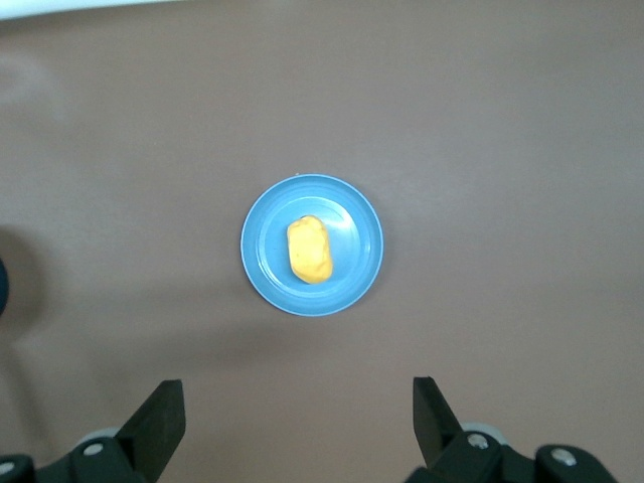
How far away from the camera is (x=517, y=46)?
55.2 cm

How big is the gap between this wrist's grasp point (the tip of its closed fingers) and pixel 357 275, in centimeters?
38.9

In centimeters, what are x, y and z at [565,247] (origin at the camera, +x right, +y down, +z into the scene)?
(34.9, 0.6, 56.1)

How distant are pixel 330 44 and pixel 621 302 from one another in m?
0.56

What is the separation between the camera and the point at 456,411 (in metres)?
0.57

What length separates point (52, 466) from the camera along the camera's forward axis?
104 millimetres

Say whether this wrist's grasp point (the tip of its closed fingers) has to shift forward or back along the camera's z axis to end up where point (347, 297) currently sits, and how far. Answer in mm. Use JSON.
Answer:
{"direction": "forward", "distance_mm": 383}

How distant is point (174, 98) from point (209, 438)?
19.45 inches

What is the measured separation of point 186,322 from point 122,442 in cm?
47.4

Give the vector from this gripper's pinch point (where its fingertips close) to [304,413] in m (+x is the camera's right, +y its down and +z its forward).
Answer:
(-0.019, 0.188, 0.401)

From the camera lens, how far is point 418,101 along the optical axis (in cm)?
55.4

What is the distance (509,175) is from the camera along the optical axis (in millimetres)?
557

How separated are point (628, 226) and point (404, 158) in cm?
34.2

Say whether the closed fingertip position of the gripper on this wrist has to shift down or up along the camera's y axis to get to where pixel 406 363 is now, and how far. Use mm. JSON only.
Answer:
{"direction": "down", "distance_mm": 115}

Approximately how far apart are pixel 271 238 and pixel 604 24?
0.56 metres

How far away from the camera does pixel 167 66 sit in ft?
1.80

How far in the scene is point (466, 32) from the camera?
551mm

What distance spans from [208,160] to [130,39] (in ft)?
0.67

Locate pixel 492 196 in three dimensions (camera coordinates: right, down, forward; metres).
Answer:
(0.242, -0.067, 0.558)

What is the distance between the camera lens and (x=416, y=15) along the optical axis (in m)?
0.55

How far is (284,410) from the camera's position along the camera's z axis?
0.56 m

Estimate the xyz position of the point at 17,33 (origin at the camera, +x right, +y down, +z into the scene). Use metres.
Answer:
(-0.432, -0.295, 0.546)
